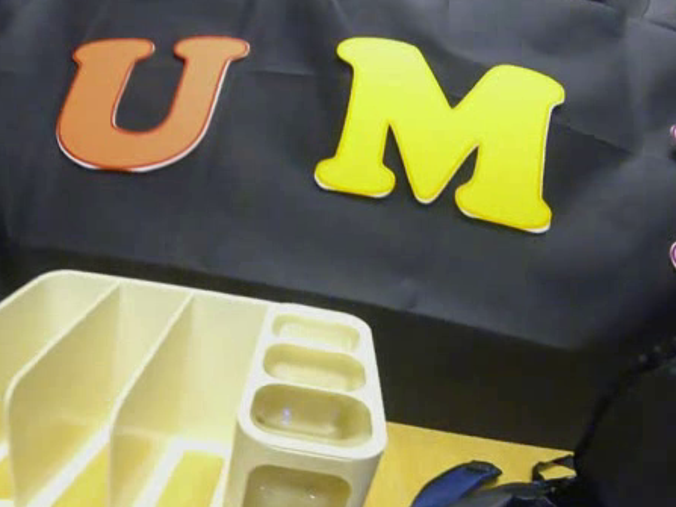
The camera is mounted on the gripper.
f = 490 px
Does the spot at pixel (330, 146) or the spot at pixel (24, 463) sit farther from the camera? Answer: The spot at pixel (330, 146).
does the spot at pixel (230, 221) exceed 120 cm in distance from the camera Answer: Nope.
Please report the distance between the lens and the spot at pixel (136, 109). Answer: 69.0 cm.
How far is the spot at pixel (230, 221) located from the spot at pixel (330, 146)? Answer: 19.2 cm.
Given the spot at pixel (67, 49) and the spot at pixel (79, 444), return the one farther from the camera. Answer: The spot at pixel (67, 49).
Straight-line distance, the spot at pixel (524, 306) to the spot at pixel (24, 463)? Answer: 65.2 cm.
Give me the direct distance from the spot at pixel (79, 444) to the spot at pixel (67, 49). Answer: 75.7 cm.
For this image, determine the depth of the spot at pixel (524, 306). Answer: 66.6 cm.
